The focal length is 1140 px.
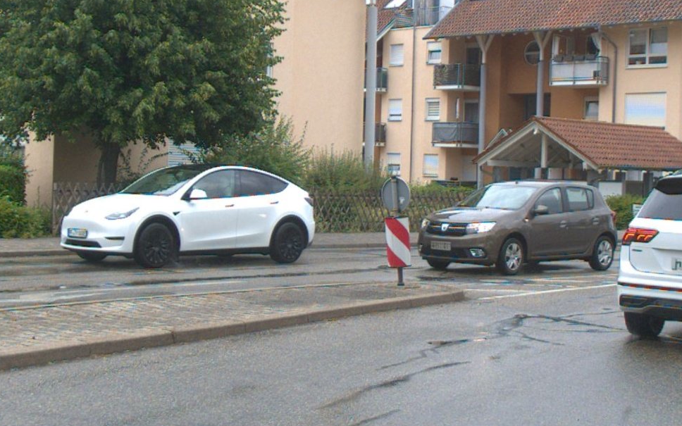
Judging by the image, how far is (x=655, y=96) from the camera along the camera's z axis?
50.3 m

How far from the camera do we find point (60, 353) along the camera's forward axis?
870 centimetres

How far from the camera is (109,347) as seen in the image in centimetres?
914

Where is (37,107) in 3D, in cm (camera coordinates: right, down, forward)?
(-625, -208, 2310)

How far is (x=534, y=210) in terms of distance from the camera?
19069 mm

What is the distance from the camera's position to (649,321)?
1062 centimetres

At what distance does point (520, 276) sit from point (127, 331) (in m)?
9.96

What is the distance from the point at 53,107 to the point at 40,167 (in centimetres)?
580

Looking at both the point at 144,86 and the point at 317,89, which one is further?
the point at 317,89

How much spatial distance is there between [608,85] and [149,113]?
33.3m

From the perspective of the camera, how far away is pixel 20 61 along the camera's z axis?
22499mm

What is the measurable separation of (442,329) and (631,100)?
4189 centimetres

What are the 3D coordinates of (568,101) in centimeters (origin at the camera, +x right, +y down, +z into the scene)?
(1078, -506, 5474)

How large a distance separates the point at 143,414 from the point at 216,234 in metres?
11.7

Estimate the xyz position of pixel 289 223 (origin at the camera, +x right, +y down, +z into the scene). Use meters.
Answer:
(-0.89, 0.18, 19.74)

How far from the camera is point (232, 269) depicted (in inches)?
715

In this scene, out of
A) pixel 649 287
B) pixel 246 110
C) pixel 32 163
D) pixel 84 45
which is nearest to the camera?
pixel 649 287

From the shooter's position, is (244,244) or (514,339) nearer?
(514,339)

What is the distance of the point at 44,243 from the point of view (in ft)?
68.1

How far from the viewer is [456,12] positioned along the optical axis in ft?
192

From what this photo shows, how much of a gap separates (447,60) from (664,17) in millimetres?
12369

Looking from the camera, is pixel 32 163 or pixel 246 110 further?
pixel 32 163

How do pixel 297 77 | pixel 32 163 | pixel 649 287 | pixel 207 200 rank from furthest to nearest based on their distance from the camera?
pixel 297 77
pixel 32 163
pixel 207 200
pixel 649 287
